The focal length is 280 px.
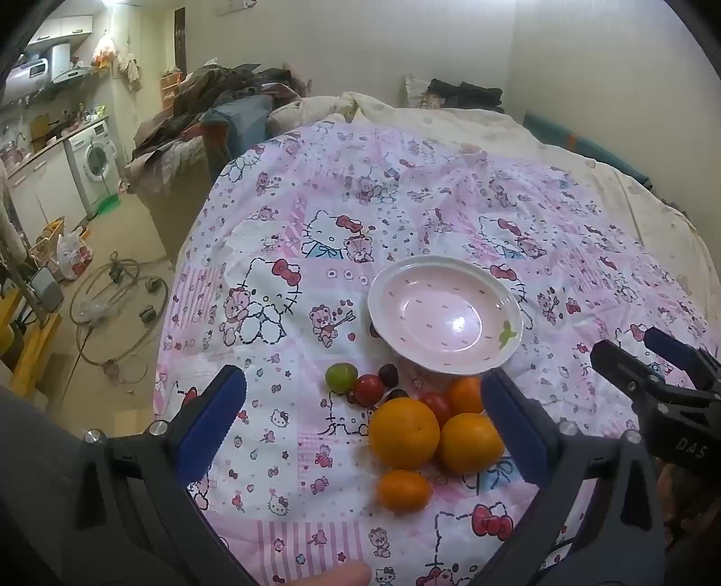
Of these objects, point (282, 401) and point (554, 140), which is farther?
point (554, 140)

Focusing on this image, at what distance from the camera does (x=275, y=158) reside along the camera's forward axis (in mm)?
515

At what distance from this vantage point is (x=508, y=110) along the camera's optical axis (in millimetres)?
1348

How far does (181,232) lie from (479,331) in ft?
2.942

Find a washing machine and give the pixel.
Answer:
[97, 160]

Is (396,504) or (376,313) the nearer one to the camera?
(396,504)

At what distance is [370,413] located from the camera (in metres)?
0.248

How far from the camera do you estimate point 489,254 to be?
43.9cm

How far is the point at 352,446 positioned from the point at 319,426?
35 mm

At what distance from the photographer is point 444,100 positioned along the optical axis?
1.267 metres

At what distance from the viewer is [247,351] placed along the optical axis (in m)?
0.264

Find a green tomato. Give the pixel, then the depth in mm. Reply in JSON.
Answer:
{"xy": [341, 377], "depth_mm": 250}

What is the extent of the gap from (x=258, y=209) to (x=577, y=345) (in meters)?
0.550

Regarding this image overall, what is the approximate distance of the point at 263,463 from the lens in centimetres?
19.0

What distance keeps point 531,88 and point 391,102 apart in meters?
0.921

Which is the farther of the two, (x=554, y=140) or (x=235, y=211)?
(x=554, y=140)

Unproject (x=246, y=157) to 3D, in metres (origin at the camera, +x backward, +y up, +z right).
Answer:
(-0.462, 0.255, -0.224)

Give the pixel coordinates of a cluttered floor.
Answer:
(113, 289)

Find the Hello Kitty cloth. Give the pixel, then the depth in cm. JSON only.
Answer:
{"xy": [280, 253], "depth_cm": 37.2}

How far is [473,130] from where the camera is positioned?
106.9 centimetres

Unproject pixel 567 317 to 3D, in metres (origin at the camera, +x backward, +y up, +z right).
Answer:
(-0.346, -0.044, 0.319)
